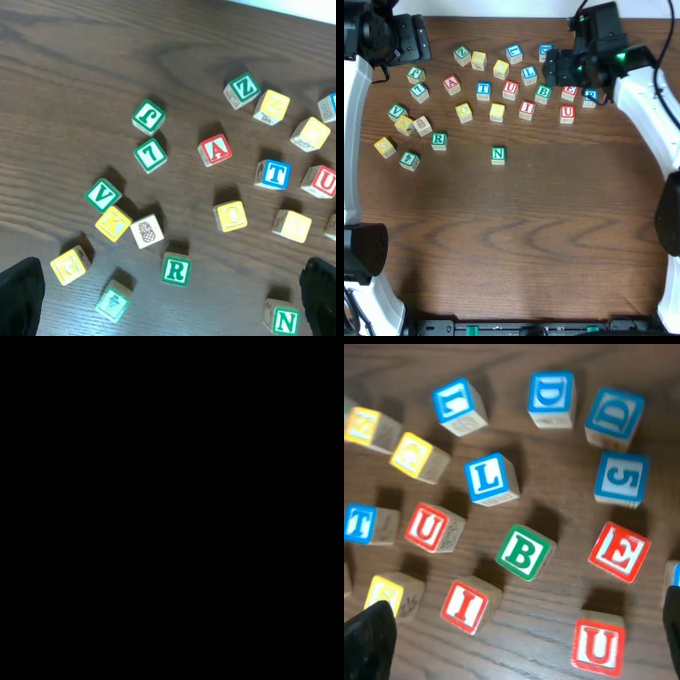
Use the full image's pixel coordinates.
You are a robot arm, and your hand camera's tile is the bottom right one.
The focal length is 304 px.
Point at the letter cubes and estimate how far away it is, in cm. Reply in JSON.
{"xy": [618, 551], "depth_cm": 19.0}
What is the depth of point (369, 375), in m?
0.301
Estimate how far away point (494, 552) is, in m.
0.244
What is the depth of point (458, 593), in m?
0.216
